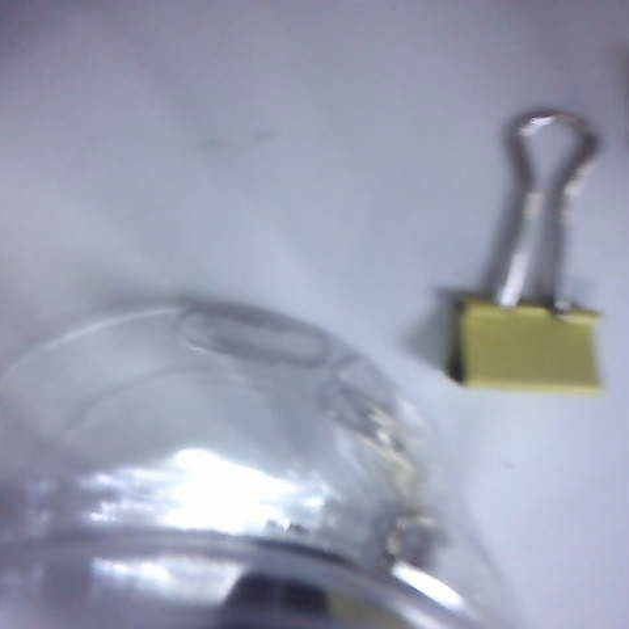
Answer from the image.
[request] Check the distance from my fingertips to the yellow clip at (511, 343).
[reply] 52 millimeters
